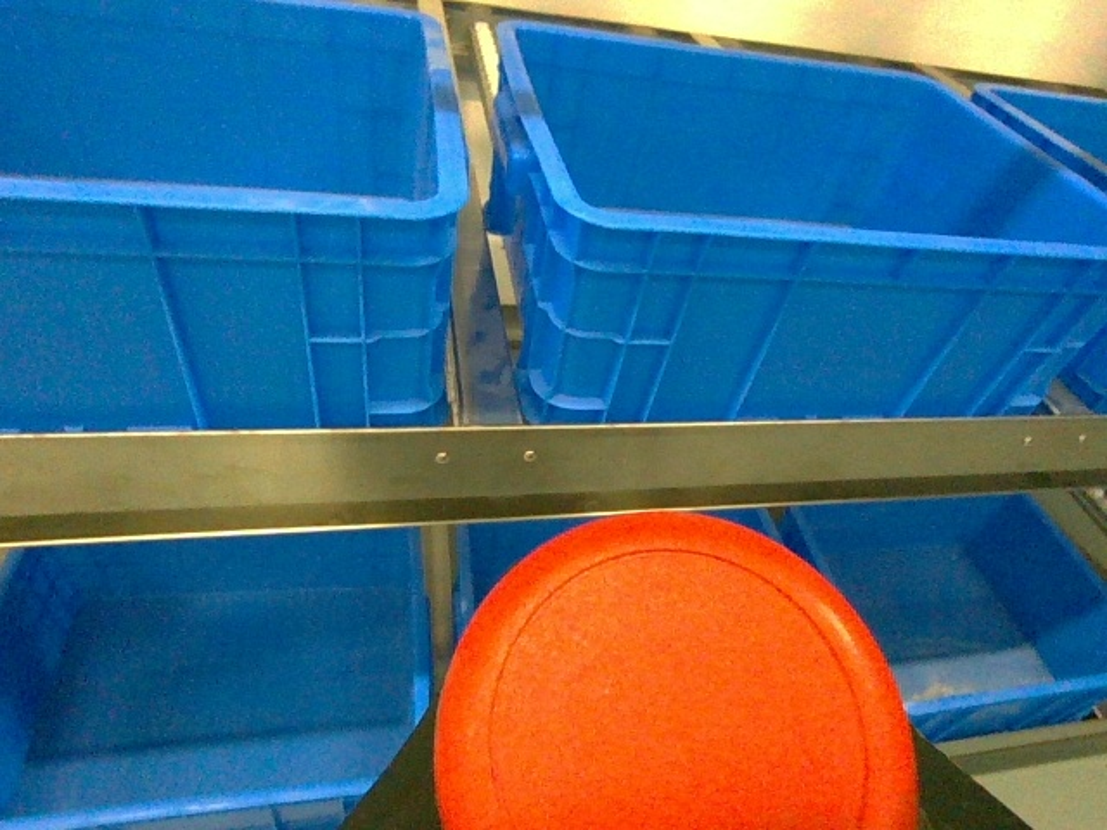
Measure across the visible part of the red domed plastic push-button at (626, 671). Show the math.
True size: about 4.1 cm
Edge pixels: (450, 671), (889, 671)
Size in pixels = 889 - 450 = 439 px
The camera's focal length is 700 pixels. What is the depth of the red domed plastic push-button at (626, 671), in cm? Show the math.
Distance = focal length * true size / size in pixels = 700 * 4.1 / 439 = 6.5 cm
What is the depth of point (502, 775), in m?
0.063
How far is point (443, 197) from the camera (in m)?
0.330
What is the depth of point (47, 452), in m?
0.352
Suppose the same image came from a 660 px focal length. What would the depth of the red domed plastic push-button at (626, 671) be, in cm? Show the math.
Distance = focal length * true size / size in pixels = 660 * 4.1 / 439 = 6.2 cm
